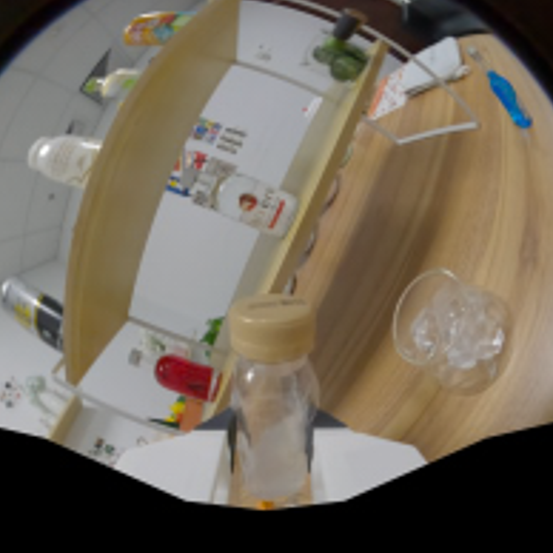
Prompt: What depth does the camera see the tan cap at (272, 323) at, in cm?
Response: Depth: 8.2 centimeters.

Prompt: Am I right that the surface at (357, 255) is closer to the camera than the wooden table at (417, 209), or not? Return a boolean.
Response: false

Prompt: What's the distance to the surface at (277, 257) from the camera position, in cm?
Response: The depth is 20.1 centimeters.

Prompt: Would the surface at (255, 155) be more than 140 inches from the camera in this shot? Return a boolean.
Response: false

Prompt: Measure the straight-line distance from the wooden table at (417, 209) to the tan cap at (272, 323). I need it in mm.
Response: 293 millimeters or so.

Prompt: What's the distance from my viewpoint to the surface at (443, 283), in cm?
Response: I'd estimate 14.3 centimeters.

